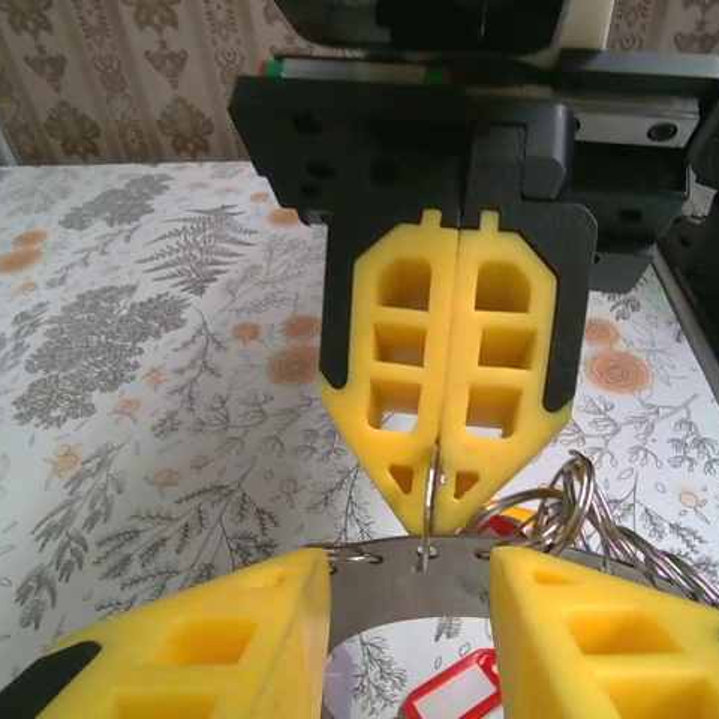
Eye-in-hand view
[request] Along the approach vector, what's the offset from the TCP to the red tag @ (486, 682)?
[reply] 8.1cm
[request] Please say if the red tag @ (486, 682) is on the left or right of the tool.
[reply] right
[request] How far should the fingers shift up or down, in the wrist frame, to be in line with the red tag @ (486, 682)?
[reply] down by 14.1cm
